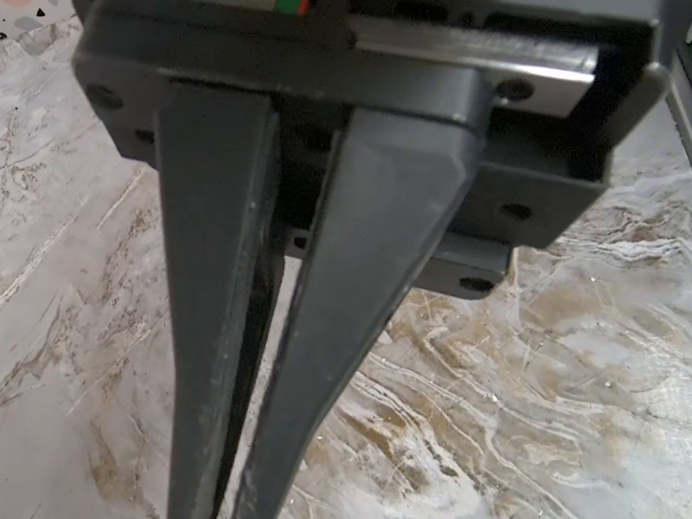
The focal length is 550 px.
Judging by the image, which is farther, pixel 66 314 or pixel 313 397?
pixel 66 314

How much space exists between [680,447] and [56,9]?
0.76 m

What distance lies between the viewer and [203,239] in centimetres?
9.0

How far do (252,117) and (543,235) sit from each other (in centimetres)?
7.2

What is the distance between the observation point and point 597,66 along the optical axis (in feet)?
0.35

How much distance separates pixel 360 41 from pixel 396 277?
0.04 m

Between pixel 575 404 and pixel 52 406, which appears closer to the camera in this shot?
pixel 575 404

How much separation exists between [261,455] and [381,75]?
6.0cm

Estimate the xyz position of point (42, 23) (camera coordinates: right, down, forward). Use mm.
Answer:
(-406, -297, 688)

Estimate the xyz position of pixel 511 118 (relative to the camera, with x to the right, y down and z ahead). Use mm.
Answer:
(29, -24, 120)

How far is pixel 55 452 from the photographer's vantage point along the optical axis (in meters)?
0.36

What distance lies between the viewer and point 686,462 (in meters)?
0.33

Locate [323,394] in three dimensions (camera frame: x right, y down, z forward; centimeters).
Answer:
(-0.4, 2.0, 8.9)

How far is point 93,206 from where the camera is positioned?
0.47 m

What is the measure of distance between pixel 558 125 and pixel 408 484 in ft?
0.84

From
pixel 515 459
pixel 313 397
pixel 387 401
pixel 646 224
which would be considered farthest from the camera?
pixel 646 224

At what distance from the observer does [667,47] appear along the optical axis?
10.1 cm

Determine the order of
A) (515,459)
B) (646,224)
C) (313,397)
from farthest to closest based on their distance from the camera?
(646,224) → (515,459) → (313,397)

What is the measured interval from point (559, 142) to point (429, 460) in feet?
0.83

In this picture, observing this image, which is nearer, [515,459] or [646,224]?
[515,459]

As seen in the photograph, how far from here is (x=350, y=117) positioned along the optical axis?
0.303 feet

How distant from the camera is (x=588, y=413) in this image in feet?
1.12

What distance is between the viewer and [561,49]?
10.3cm
